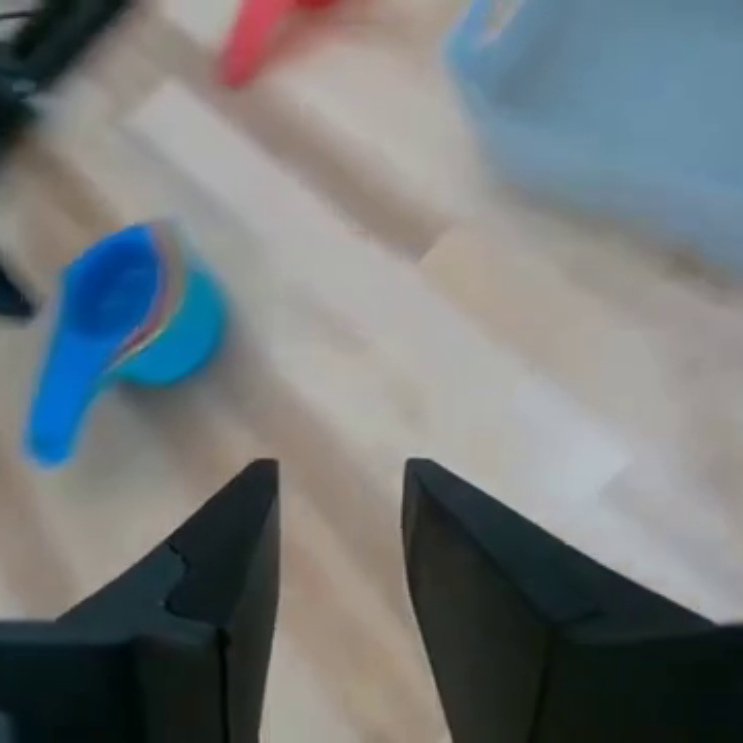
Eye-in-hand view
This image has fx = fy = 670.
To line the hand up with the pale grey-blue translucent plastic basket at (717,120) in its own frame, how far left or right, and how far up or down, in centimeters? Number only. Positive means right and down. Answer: (+20.8, -5.9)
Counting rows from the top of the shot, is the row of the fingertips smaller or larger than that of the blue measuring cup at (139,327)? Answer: larger
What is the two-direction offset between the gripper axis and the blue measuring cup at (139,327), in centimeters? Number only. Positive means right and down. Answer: (-8.4, +4.4)
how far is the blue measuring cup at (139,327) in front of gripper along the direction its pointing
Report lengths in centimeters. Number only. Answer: 24.5
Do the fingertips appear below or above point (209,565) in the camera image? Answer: above
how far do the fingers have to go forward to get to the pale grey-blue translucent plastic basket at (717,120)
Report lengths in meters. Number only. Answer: 0.258
